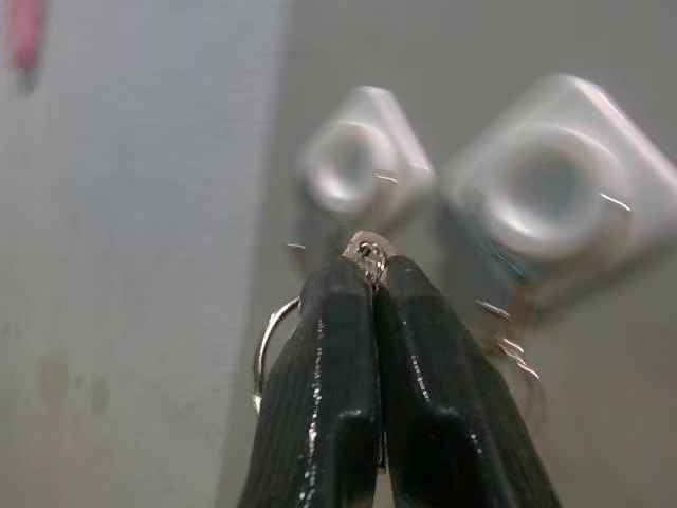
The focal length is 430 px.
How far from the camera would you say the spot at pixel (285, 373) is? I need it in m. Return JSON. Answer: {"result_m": 0.064}
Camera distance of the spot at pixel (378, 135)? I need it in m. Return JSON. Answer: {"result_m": 0.134}
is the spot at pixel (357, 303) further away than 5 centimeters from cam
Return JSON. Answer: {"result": true}
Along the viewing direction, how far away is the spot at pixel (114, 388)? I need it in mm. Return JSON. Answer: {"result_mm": 286}
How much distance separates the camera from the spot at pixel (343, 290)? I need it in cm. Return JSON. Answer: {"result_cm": 7.8}
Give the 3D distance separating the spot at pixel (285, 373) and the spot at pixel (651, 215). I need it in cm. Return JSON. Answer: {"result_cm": 7.9}
